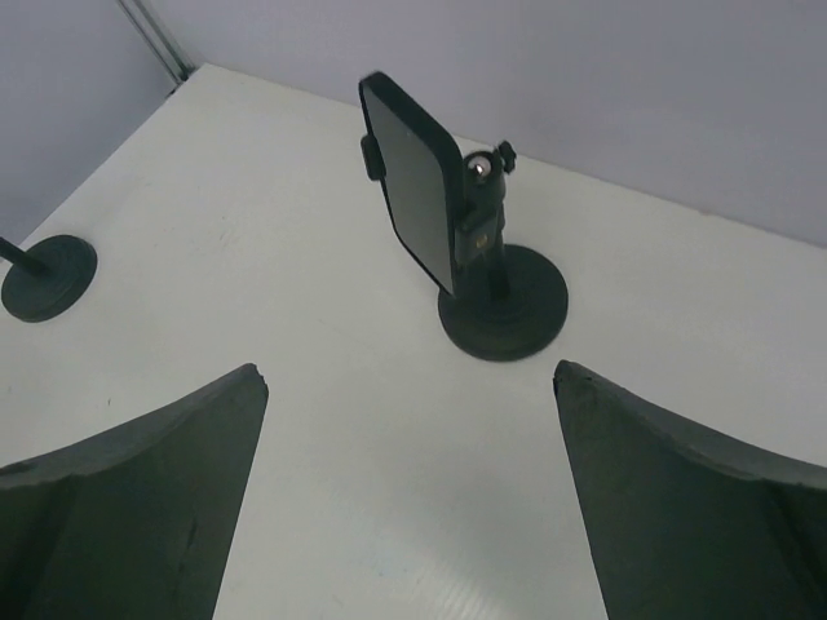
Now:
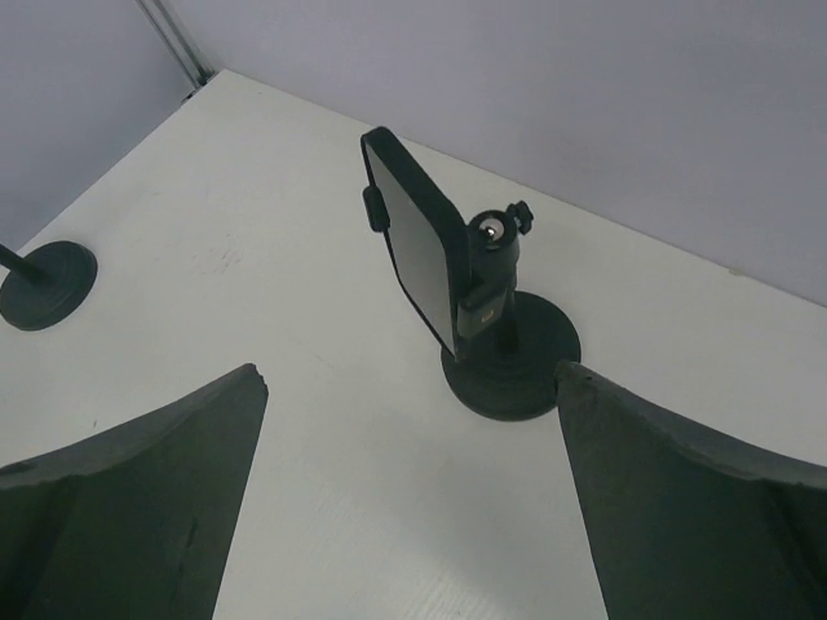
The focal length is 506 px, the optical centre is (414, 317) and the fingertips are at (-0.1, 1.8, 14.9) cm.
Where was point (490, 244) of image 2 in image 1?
[479, 180]
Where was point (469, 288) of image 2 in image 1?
[464, 213]
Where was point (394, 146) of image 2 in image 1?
[390, 85]
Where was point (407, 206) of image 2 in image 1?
[405, 138]
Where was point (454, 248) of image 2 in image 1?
[450, 170]
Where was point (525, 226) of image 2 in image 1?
[509, 165]
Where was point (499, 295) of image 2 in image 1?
[491, 219]
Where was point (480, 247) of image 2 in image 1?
[471, 180]
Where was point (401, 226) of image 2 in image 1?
[397, 168]
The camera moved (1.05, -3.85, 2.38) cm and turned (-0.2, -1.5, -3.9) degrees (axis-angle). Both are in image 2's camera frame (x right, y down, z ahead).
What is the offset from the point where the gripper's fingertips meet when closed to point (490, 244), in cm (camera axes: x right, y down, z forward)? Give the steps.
Match in image 1: (479, 180)
Lens distortion: small
With the camera's turn undone = (479, 180) rotated by (0.2, 1.5, 3.9) degrees = (502, 183)
Disparity in y = 183 − 244 = -61 px
Pixels from centre = 183 − 317 = -134 px
Depth = (focal length × move down − pixels from centre × move ahead) ÷ disparity = (506 × (-3.85) − (-134) × 2.38) ÷ (-61) = (-1948.1 − (-318.92)) ÷ (-61) = -1629.18 ÷ (-61) = 26.7 cm
Right of the camera = (x − centre x) × depth ÷ focal length = (490 − 414) × 26.7 ÷ 506 = 4.0 cm
Down from the camera = (y − centre y) × depth ÷ focal length = (244 − 317) × 26.7 ÷ 506 = -3.9 cm
Offset = (right, down, depth) − fingertips = (4.0, -3.9, 26.7) − (-0.1, 1.8, 14.9) = (4.1, -5.7, 11.8) cm
If I closed now, would that point be between the fingertips? no
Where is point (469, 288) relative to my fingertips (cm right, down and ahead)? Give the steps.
Match in image 1: (464, 213)
Lens distortion: small
With the camera's turn undone = (464, 213) rotated by (0.2, 1.5, 3.9) degrees = (484, 215)
Disparity in y = 215 − 288 = -73 px
Pixels from centre = 215 − 317 = -102 px
Depth = (focal length × move down − pixels from centre × move ahead) ÷ disparity = (506 × (-3.85) − (-102) × 2.38) ÷ (-73) = (-1948.1 − (-242.76)) ÷ (-73) = -1705.34 ÷ (-73) = 23.4 cm
Right of the camera = (x − centre x) × depth ÷ focal length = (469 − 414) × 23.4 ÷ 506 = 2.5 cm
Down from the camera = (y − centre y) × depth ÷ focal length = (288 − 317) × 23.4 ÷ 506 = -1.3 cm
Offset = (right, down, depth) − fingertips = (2.5, -1.3, 23.4) − (-0.1, 1.8, 14.9) = (2.6, -3.1, 8.5) cm
If I closed now, would that point be between the fingertips? no
